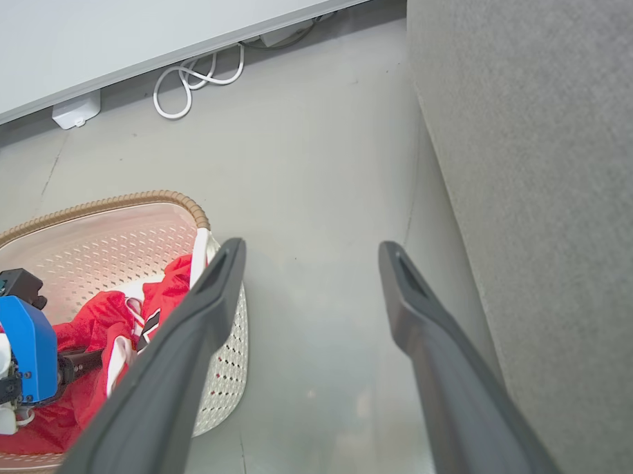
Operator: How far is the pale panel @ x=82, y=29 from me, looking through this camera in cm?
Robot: 53.2 cm.
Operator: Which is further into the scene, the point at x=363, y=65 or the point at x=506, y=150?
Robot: The point at x=363, y=65.
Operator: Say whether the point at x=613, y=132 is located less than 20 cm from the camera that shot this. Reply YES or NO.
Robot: YES.
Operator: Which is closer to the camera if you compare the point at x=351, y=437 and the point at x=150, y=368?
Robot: The point at x=150, y=368.
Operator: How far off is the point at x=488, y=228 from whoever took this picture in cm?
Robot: 20.8 cm.
